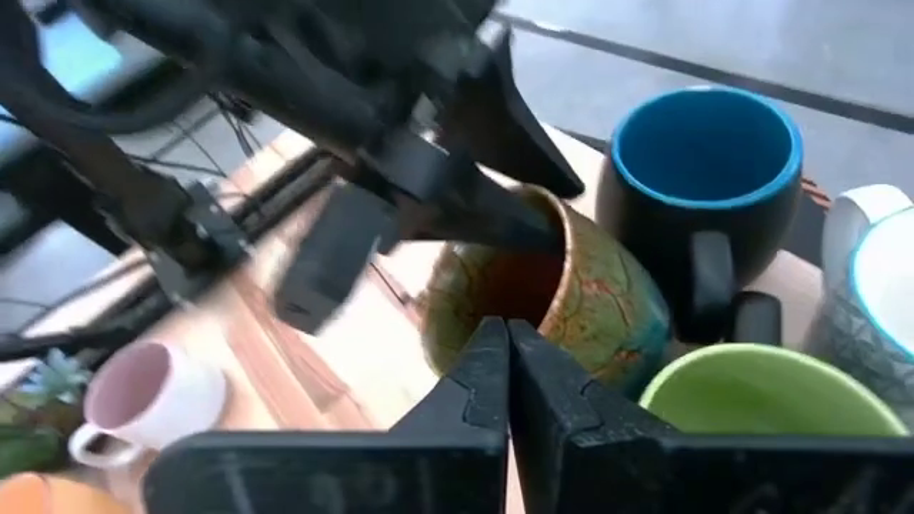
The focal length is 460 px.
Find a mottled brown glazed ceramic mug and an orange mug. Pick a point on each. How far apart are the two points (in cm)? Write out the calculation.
Mottled brown glazed ceramic mug: pixel (586, 294), depth ≈ 17.4 cm
Orange mug: pixel (36, 493), depth ≈ 40.6 cm
Offset across the image ≈ 46.7 cm
Depth offset = 40.6 − 17.4 = 23.2 cm
Distance = √(offset across the image² + depth offset²) = √(46.7² + 23.2²) = 52.1 cm
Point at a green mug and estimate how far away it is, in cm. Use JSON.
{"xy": [744, 387], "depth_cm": 18.6}
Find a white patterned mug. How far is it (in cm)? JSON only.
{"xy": [861, 330], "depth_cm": 17.2}
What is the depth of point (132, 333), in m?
0.623
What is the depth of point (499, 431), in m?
0.058
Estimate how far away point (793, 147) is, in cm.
21.9
